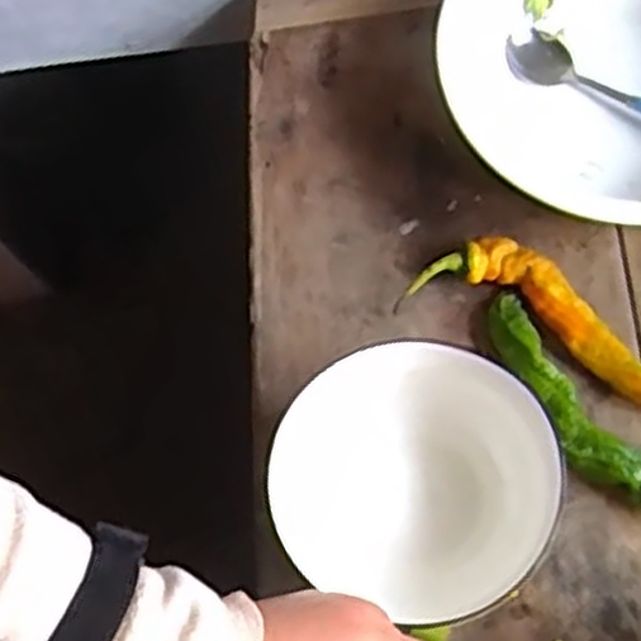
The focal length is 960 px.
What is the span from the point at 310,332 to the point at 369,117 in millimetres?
157

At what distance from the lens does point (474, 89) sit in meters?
0.604

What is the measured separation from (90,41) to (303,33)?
184 millimetres

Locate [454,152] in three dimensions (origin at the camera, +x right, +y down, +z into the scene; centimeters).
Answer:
(8.9, -11.0, 64.0)

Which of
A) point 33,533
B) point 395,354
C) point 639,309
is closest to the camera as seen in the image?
point 33,533

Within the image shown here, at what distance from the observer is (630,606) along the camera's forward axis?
0.538 meters

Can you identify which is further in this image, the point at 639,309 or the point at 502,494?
the point at 639,309

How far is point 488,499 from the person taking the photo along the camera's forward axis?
0.533 m

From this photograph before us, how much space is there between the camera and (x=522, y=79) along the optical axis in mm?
633

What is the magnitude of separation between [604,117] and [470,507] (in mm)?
272

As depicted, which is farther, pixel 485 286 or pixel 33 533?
pixel 485 286

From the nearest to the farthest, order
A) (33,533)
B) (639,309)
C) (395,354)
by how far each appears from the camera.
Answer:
(33,533) < (395,354) < (639,309)

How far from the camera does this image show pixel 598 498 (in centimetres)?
56.0

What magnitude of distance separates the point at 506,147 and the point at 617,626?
0.293m

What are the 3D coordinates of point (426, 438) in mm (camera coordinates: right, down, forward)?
(62, 69, 552)

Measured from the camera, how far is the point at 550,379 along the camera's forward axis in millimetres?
563

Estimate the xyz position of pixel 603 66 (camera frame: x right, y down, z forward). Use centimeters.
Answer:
(19.5, -17.4, 66.3)

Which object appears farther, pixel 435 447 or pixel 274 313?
pixel 274 313

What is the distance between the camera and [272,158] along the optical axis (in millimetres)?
665

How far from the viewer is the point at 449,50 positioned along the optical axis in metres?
0.603

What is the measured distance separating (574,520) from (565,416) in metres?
0.063

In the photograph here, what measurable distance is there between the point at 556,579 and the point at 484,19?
354 mm

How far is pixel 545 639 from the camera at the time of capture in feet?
1.766
